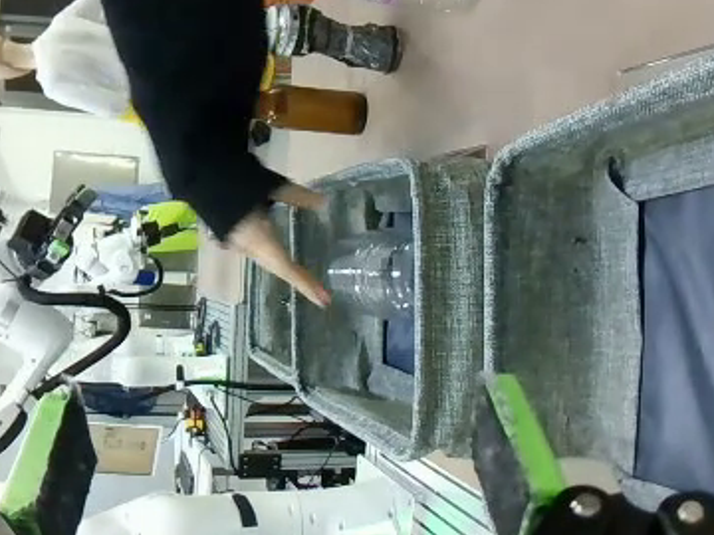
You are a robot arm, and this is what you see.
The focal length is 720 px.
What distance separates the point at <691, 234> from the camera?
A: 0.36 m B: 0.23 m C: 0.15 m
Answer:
A: 0.36 m
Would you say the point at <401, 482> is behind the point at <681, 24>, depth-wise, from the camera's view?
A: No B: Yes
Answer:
B: Yes
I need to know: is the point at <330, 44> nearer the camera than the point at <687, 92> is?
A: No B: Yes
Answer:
A: No
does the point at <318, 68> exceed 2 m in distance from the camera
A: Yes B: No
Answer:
B: No
